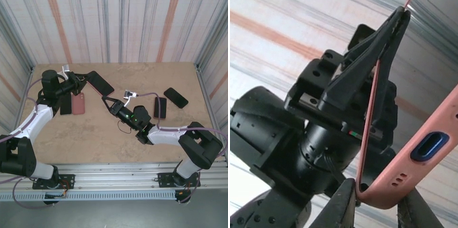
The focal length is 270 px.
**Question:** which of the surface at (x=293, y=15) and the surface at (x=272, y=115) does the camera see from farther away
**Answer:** surface at (x=293, y=15)

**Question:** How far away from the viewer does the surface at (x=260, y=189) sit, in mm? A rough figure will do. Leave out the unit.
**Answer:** 654

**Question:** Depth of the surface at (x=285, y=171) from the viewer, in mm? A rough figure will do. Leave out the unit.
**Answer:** 276

